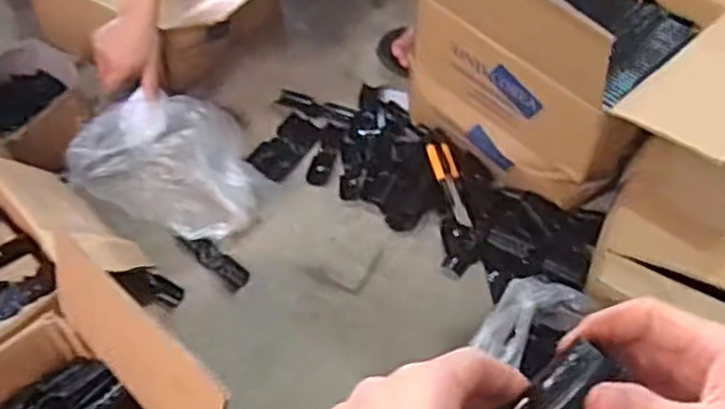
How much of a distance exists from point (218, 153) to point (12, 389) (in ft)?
1.376

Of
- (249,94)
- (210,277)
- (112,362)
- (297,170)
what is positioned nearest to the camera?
(112,362)

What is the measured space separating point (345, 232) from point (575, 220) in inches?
13.07

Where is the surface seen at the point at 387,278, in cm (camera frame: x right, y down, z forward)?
(3.4, 10.0, 101.8)

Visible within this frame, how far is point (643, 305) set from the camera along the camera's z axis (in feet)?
1.199

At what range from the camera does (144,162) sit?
1101 millimetres

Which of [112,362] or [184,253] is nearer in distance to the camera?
[112,362]

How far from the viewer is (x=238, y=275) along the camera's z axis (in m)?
1.012

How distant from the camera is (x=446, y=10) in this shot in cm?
95.0

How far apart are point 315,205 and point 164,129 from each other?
0.273m

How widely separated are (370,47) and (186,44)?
0.307m

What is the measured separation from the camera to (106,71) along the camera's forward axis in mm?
1140

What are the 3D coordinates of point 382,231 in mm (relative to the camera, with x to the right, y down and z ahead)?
(28, 37, 1053)

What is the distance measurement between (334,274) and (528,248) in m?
0.264

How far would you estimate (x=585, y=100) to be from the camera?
864 millimetres

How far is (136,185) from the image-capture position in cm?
109.9

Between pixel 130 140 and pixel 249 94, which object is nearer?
pixel 130 140

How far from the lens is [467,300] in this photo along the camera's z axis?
0.999 m

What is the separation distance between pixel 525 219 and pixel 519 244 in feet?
0.147

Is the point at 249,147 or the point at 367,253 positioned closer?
the point at 367,253

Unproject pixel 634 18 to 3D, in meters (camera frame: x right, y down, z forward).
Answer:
(0.363, -0.248, 1.001)

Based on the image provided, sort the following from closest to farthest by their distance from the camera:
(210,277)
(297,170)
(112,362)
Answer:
1. (112,362)
2. (210,277)
3. (297,170)

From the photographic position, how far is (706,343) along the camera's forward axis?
351 millimetres
